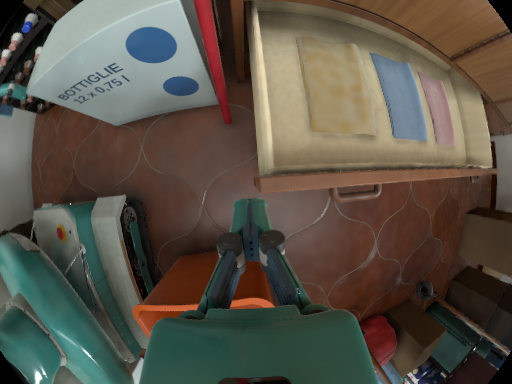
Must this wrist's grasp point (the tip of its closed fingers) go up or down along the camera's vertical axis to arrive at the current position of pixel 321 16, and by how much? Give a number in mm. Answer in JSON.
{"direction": "up", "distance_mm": 560}

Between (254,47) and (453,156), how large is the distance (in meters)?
0.819

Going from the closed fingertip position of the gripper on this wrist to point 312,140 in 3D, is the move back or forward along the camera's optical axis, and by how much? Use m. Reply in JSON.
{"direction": "forward", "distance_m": 0.240}

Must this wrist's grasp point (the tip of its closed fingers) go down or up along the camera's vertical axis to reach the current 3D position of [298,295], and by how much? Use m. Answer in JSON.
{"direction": "down", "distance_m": 0.024}

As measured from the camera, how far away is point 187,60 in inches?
9.44

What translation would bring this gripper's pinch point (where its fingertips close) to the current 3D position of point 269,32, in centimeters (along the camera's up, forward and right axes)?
(44.2, 21.2, 3.9)

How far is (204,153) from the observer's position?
0.473 m

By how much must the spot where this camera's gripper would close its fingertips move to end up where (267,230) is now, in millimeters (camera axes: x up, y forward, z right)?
(-1, -30, 11)

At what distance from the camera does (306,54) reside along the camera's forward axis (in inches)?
13.78

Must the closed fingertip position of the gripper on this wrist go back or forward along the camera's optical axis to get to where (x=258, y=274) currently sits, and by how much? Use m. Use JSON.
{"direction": "forward", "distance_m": 0.198}

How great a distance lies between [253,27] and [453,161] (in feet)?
2.726

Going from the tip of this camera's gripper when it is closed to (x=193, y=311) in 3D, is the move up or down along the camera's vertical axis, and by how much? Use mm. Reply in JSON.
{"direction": "down", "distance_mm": 26}

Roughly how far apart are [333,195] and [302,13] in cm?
54.3

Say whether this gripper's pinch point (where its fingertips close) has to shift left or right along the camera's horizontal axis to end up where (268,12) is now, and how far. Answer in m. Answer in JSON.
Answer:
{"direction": "right", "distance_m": 0.040}

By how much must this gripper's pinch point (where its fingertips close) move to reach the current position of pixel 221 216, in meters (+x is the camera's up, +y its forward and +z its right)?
(-0.046, 0.354, -0.091)

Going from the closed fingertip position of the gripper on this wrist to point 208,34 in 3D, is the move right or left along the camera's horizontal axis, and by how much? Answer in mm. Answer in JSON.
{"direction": "left", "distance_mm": 62}

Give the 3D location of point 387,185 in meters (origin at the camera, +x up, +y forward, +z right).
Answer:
(0.022, 0.507, 0.449)

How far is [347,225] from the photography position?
509 millimetres

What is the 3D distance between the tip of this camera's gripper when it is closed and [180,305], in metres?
0.226

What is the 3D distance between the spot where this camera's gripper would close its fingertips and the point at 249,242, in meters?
0.031
